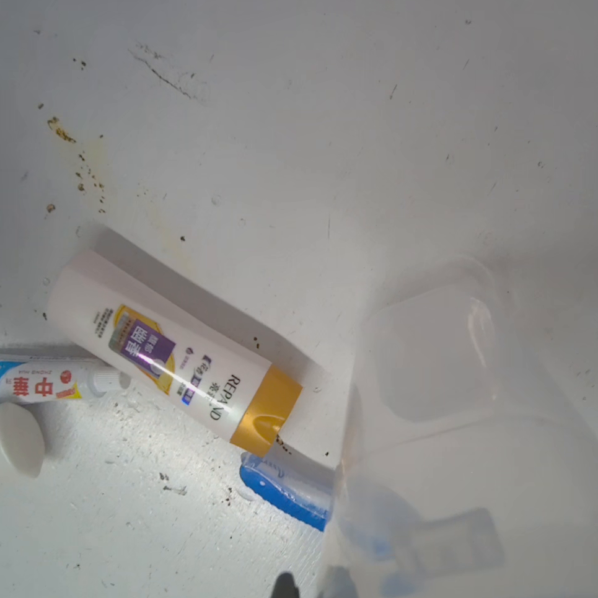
Q1. Planning a pinch grasp: is the white tube at (114, 315) narrower than the 2 cm finger gap?
A1. No.

Q2. Camera-to-white tube at (114, 315) range?
A2. 18.9 cm.

Q3. How long is the white tube at (114, 315) in actual size?
A3. 12.1 cm.

